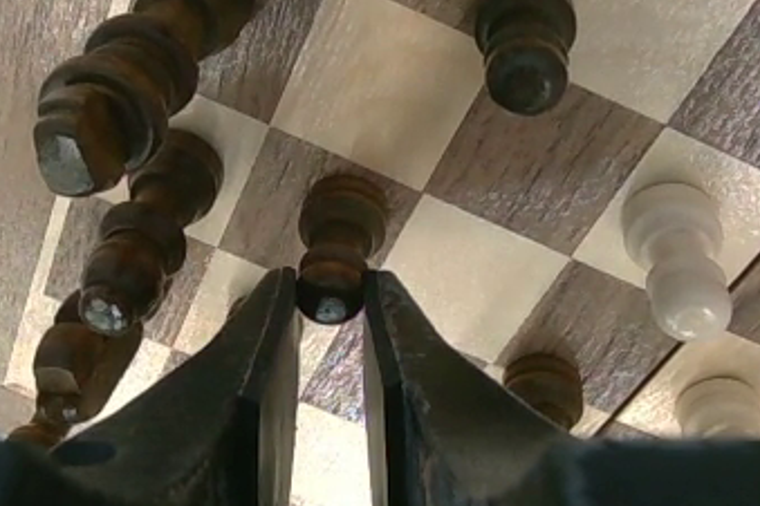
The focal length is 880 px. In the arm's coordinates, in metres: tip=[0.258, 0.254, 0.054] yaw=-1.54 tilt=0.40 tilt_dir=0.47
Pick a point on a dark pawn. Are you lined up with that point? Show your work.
Dark pawn: pixel (341, 220)
Where the gripper would land: (325, 296)
Offset right in the image: about 0.000 m
Offset up in the image: about 0.007 m
Image right, in the arm's axes = (cos(yaw), sin(yaw)) = (cos(-1.54), sin(-1.54)) = (0.031, -1.000)
Image up, in the arm's axes = (-sin(yaw), cos(yaw)) = (1.000, 0.031)
Move = offset right * image right + offset up * image up = 0.000 * (0.031, -1.000) + 0.007 * (1.000, 0.031) = (0.007, 0.000) m
Goal = tip + move = (0.258, 0.254) + (0.007, 0.000) = (0.265, 0.254) m
Length of the move = sqrt(0.007^2 + 0.000^2) = 0.007 m
Lined up (within 0.02 m)? 0.007 < 0.02, so yes
